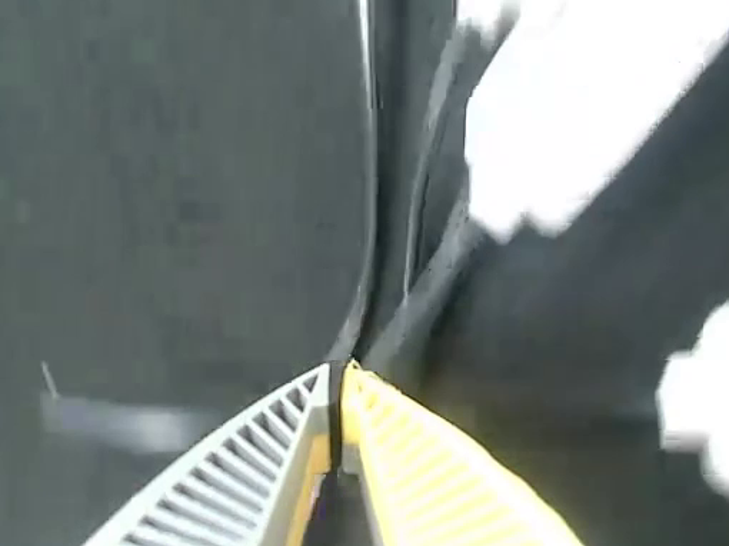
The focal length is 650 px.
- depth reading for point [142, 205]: 202 mm
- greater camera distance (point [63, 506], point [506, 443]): Point [63, 506]
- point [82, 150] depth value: 214 mm
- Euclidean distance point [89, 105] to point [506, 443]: 170 mm
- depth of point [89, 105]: 217 mm
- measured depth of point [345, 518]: 158 mm
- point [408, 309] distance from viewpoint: 166 mm
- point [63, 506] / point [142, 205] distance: 92 mm
